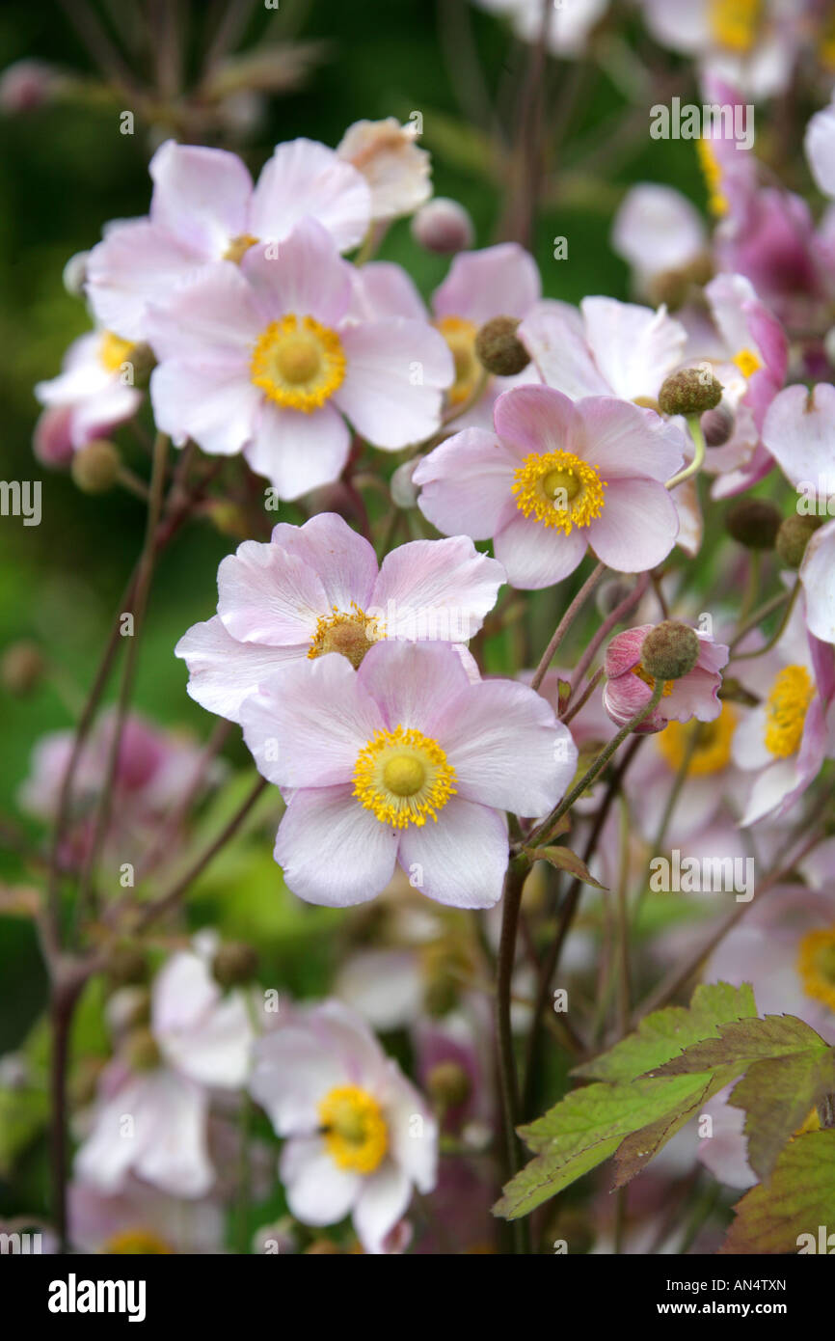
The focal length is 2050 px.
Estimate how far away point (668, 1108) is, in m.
0.355
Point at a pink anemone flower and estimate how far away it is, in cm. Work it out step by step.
Pixel: (330, 604)
Endpoints: (177, 643), (498, 563)
Apparent size = sqrt((498 - 177)^2 + (643 - 563)^2) = 331 px
Real size ≈ 6.1 cm
Distance = focal length * real size / apparent size = 2050 * 6.1 / 331 = 37.8 cm
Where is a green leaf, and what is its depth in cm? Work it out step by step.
Pixel: (591, 1135)
Endpoints: (495, 1207), (704, 1076)
Apparent size = sqrt((704 - 495)^2 + (1207 - 1076)^2) = 247 px
Real size ≈ 4.3 cm
Distance = focal length * real size / apparent size = 2050 * 4.3 / 247 = 35.7 cm
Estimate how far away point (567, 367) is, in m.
0.406
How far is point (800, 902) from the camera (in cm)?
45.7
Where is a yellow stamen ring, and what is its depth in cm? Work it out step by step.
Pixel: (404, 778)
Endpoints: (361, 750), (443, 807)
Apparent size = sqrt((443 - 361)^2 + (807 - 750)^2) = 100 px
Real size ≈ 1.8 cm
Distance = focal length * real size / apparent size = 2050 * 1.8 / 100 = 36.9 cm
